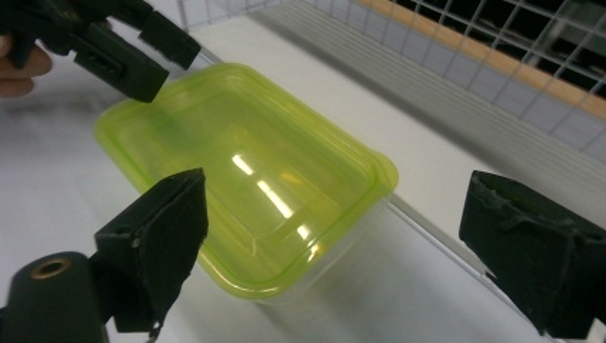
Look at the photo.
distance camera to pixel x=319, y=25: 0.350 meters
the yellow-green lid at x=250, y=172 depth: 0.223 meters
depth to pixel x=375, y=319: 0.170 meters
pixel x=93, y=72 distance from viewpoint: 0.162 meters
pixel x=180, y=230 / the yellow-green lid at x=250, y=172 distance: 0.149 meters
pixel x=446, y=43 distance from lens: 0.375 meters
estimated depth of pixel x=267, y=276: 0.179 meters
